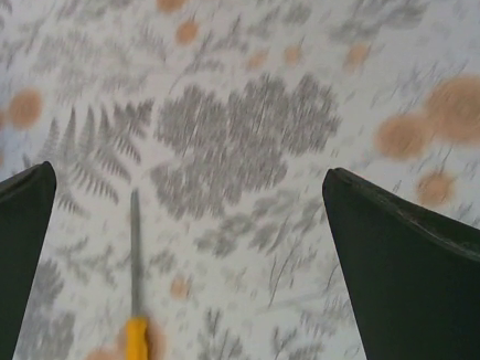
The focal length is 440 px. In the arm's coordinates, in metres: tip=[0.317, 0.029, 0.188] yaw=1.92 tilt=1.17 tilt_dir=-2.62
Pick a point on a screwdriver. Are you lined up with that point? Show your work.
Screwdriver: pixel (137, 327)
Going straight down, the gripper lands at: (285, 209)
Error right in the picture ≈ -0.111 m
Error up in the picture ≈ -0.083 m
Picture right, in the arm's axes = (cos(yaw), sin(yaw)) = (cos(1.92), sin(1.92)) = (-0.342, 0.940)
Picture up, in the arm's axes = (-sin(yaw), cos(yaw)) = (-0.940, -0.342)
Move = error right × picture right + error up × picture up = -0.111 × (-0.342, 0.940) + (-0.083) × (-0.940, -0.342) = (0.116, -0.076) m
Goal = tip + move = (0.317, 0.029) + (0.116, -0.076) = (0.433, -0.047) m
Length of the move = √(0.116² + (-0.076)²) = 0.139 m
Lined up (within 0.02 m)? 0.139 ≥ 0.02, so no
